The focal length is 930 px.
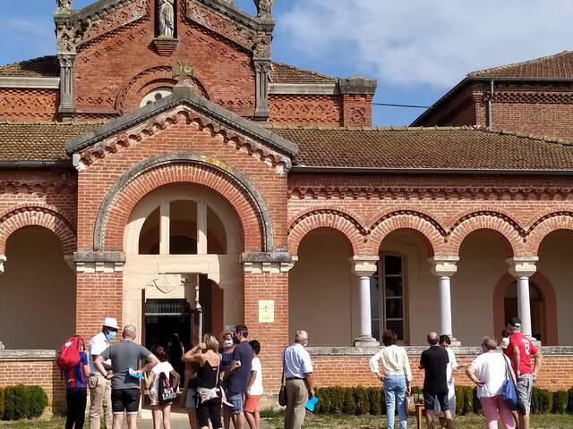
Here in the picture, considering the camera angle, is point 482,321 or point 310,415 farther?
point 482,321

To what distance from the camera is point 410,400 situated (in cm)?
1562

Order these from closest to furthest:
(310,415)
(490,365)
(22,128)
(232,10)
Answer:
(490,365), (310,415), (22,128), (232,10)

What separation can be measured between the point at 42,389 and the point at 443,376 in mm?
8408

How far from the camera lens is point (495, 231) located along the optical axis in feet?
68.1

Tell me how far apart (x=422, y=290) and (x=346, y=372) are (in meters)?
4.37

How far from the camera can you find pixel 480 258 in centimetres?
2341

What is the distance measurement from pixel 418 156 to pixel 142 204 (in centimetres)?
639

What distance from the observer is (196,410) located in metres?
13.4

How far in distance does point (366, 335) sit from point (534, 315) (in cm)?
602

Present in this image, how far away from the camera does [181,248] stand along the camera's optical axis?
913 inches

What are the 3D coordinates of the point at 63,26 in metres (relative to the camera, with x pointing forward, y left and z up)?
(28.42, 6.85, 5.78)

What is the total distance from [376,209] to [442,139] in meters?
3.99

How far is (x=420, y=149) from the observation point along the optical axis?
22031 millimetres

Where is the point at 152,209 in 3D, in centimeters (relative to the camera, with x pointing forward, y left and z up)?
(1953, 282, 10)

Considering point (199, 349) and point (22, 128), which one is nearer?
point (199, 349)

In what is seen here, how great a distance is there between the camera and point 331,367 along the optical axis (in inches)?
768

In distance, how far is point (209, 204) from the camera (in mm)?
19688

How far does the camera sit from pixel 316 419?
1789 cm

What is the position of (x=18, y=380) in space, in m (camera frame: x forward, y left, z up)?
(18.47, 5.34, -3.31)

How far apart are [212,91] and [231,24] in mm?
2241

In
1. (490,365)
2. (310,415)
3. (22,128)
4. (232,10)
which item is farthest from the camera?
(232,10)

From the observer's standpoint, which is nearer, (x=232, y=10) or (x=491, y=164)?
(x=491, y=164)
